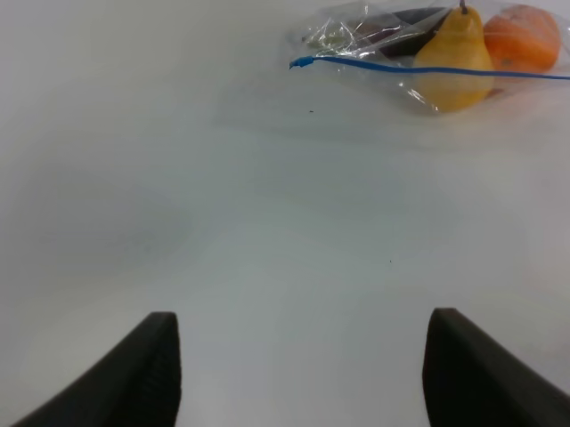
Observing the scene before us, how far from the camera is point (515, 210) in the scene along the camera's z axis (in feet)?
1.388

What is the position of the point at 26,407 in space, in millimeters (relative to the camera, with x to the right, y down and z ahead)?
(-145, 106, 301)

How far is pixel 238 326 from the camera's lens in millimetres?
342

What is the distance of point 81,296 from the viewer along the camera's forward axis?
1.133 ft

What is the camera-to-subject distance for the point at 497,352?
0.331 feet

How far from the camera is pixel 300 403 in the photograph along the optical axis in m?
0.316

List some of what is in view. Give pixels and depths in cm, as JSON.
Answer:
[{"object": "zipper strip", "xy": [299, 63], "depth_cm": 50.3}, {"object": "pear", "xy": [457, 53], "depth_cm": 45.5}, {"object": "bag", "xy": [427, 48], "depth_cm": 47.0}]

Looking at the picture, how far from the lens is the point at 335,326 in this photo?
348 mm

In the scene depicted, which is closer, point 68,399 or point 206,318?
point 68,399

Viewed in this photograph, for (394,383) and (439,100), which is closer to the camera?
(394,383)

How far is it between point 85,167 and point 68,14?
0.205 m

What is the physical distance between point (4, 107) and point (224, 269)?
0.239 meters

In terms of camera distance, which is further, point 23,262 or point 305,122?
point 305,122

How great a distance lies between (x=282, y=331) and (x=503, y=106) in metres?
0.305

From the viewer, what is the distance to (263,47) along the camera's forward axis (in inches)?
20.53

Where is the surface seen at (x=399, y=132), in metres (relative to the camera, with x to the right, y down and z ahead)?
(0.094, -0.072, 0.464)

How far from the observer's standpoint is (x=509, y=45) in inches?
18.47

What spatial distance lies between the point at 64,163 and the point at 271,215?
6.40 inches
